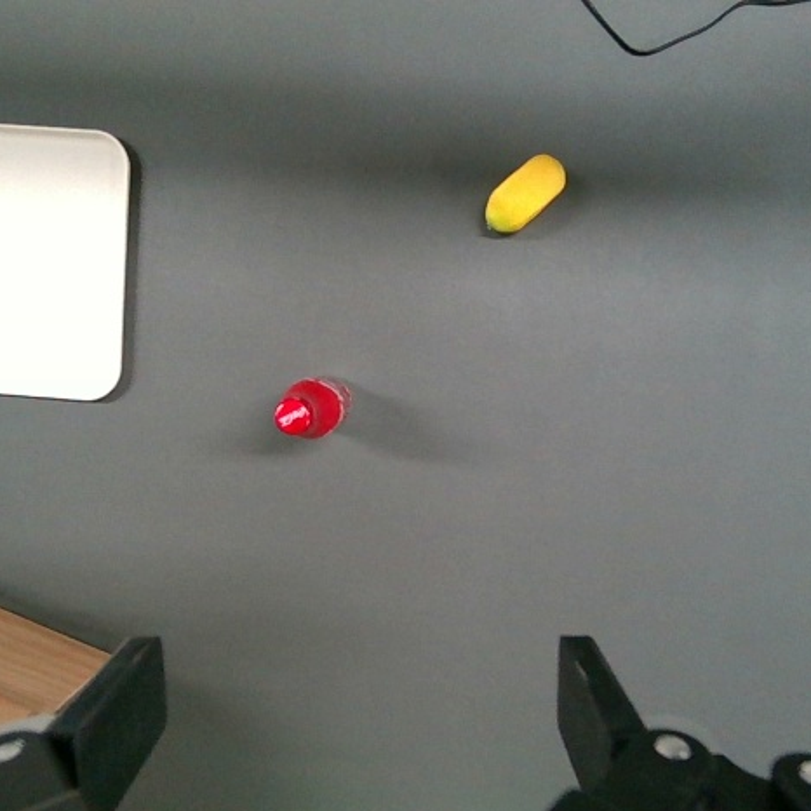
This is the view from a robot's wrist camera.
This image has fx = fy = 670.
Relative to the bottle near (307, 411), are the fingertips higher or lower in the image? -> Lower.
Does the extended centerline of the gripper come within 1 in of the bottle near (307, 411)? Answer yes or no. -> No.
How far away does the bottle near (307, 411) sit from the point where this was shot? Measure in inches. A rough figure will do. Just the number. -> 20
